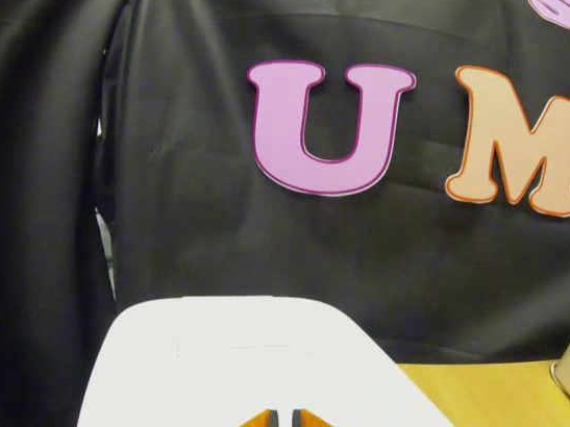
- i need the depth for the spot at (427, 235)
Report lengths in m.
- about 0.644 m
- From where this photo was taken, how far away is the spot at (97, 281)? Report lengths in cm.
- about 63.9 cm
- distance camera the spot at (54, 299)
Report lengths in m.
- about 0.508 m
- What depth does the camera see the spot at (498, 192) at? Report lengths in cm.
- about 60.0 cm
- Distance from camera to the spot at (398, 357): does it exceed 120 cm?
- no
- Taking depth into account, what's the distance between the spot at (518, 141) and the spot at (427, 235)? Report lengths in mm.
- about 321 mm
